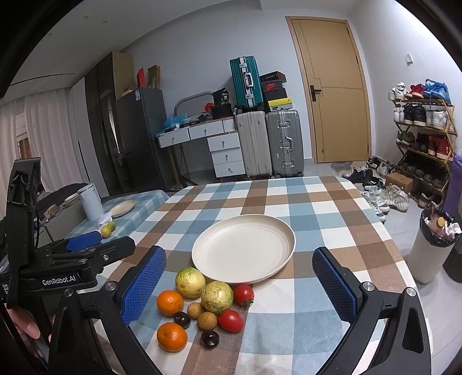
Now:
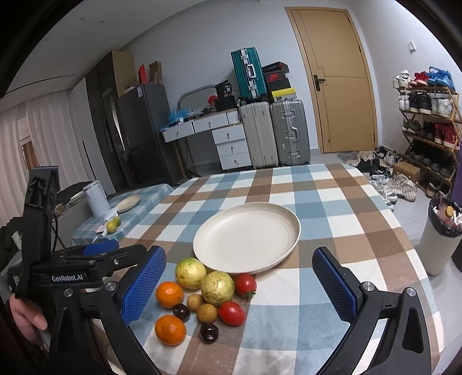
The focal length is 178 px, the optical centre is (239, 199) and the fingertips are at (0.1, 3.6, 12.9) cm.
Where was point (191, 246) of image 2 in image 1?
[189, 255]
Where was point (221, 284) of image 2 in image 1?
[222, 294]
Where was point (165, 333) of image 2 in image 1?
[167, 340]
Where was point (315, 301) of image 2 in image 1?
[309, 309]
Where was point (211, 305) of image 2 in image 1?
[211, 313]
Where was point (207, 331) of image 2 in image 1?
[208, 337]
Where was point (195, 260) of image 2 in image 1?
[195, 270]
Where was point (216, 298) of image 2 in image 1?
[216, 307]
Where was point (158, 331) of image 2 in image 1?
[160, 338]
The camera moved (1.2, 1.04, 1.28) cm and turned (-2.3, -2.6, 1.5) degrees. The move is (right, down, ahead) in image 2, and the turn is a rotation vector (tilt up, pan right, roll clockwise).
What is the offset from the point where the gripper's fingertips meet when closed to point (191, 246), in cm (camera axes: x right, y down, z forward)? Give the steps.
Match in image 1: (189, 255)
Lens distortion: small
With the camera's turn undone = (189, 255) rotated by (2.3, 2.6, -1.5) degrees = (199, 248)
Parallax in x = 199 − 191 = 8 px, too small to triangulate
Depth by eye ≈ 36.5 cm
Right of the camera ≈ -10.4 cm
Down from the camera ≈ 10.1 cm
Offset = (right, down, depth) − fingertips = (-10.4, 10.1, 36.5) − (0.1, 3.6, 12.9) = (-10.5, 6.5, 23.6) cm
Between the fingers? no
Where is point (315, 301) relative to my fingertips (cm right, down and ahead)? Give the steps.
Match in image 1: (309, 309)
Lens distortion: too large to triangulate
Depth by eye ≈ 19.4 cm
Right of the camera ≈ 10.3 cm
Down from the camera ≈ 13.7 cm
Offset = (right, down, depth) − fingertips = (10.3, 13.7, 19.4) − (0.1, 3.6, 12.9) = (10.2, 10.1, 6.5) cm
Between the fingers? no
